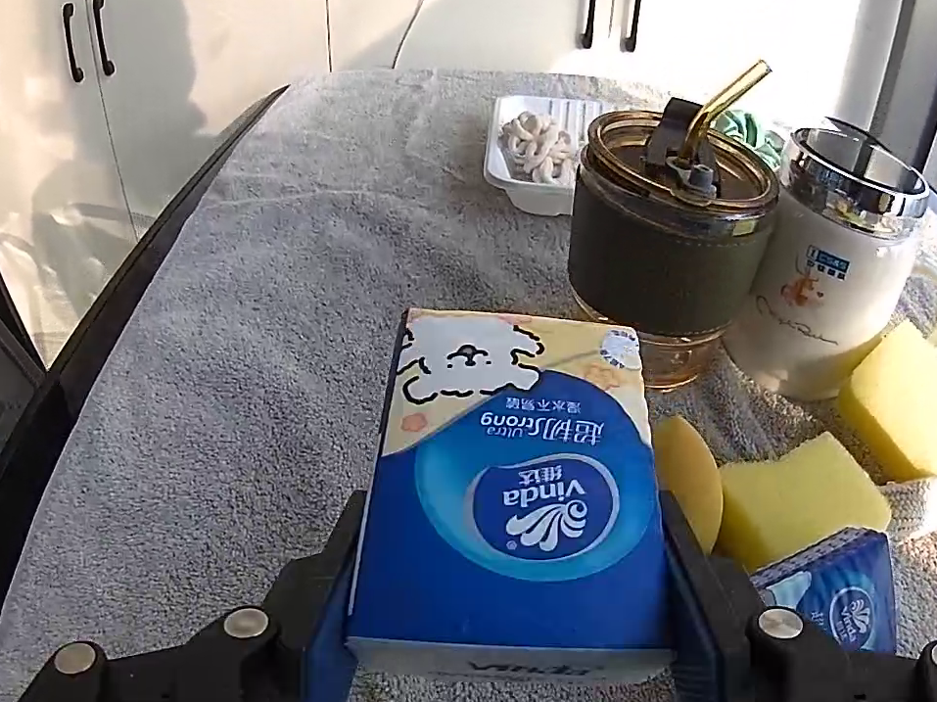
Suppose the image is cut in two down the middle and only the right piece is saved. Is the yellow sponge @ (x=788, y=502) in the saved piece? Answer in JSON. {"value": "yes"}
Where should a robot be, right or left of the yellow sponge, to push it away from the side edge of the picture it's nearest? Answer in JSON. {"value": "right"}
